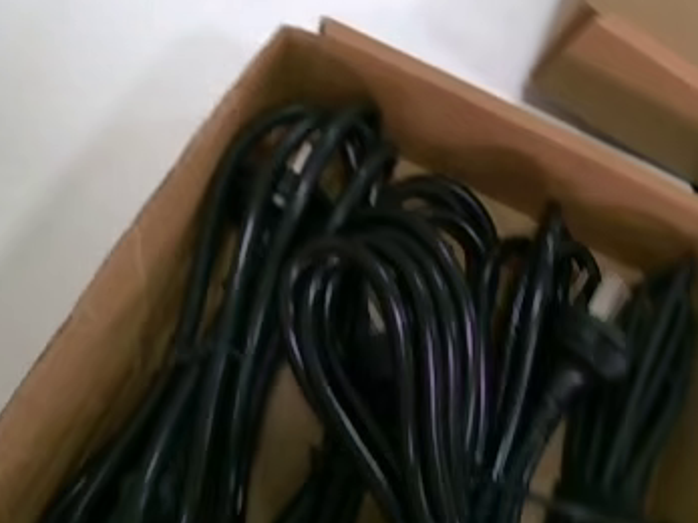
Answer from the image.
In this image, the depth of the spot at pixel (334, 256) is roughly 243 mm.
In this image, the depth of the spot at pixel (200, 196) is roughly 262 mm.
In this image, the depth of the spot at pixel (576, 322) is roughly 251 mm.
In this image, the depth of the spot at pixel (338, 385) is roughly 239 mm.
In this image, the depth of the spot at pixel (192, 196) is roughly 258 mm.
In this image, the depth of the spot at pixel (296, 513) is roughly 237 mm.
